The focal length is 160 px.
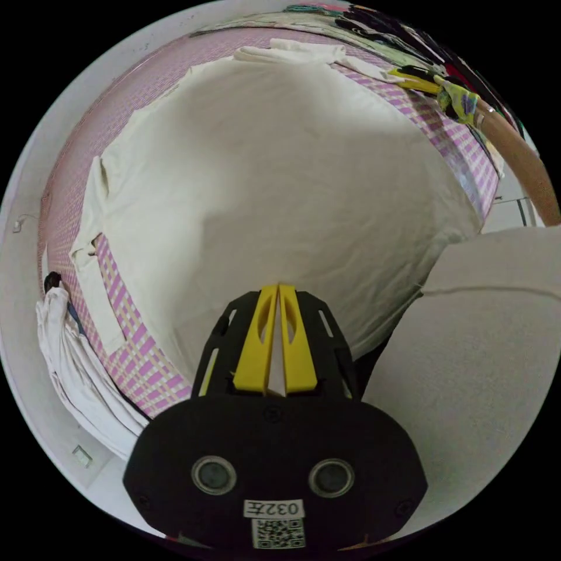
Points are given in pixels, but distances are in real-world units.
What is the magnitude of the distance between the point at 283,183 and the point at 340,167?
0.316ft

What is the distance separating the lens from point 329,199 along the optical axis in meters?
0.210

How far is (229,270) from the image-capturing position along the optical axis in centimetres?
21.6

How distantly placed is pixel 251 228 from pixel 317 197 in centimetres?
10.3

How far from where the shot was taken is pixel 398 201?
214mm

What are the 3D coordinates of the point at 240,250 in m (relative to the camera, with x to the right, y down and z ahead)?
(-0.059, -0.048, 0.215)

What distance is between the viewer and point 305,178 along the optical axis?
0.205 meters

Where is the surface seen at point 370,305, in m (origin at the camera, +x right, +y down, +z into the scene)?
(0.134, 0.031, 0.231)

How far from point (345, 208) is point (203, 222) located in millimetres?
203

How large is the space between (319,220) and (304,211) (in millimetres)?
24

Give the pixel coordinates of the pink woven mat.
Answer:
[134, 339]

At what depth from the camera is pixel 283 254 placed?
220 mm

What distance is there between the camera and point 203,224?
20.3 cm

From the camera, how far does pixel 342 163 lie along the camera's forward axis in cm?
20.3

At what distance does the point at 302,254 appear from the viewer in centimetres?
22.0
